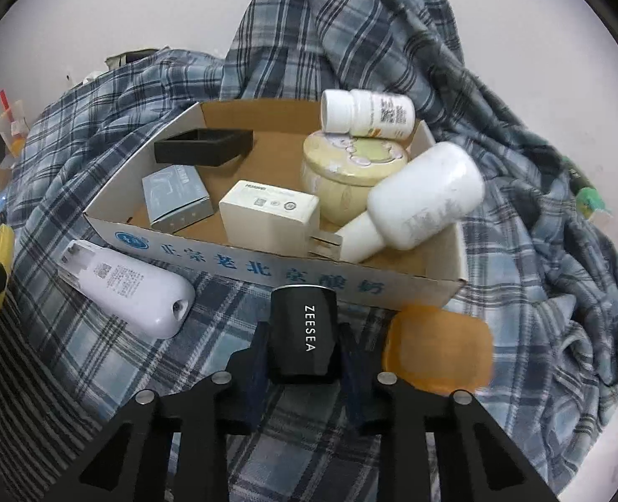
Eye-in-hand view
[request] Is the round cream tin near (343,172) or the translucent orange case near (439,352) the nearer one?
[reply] The translucent orange case is closer to the camera.
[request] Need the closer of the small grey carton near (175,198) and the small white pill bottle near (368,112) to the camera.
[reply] Looks like the small white pill bottle.
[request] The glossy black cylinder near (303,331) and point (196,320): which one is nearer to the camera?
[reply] The glossy black cylinder near (303,331) is in front.
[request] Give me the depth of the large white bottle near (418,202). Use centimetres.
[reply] Somewhere near 11.3 cm.
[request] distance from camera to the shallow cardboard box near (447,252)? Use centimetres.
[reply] 12.4 cm or so.
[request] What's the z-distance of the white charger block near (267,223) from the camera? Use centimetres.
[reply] About 12.1 cm.
